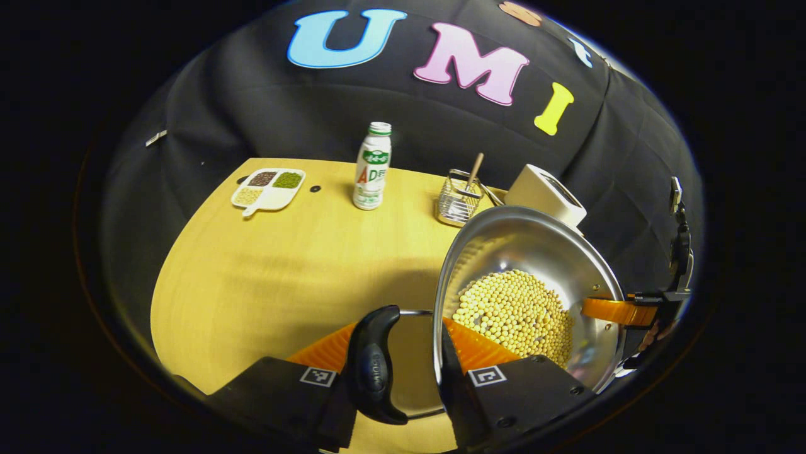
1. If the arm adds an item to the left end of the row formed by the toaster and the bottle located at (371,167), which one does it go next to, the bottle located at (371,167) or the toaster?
the bottle
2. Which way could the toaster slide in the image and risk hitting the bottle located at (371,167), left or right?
left
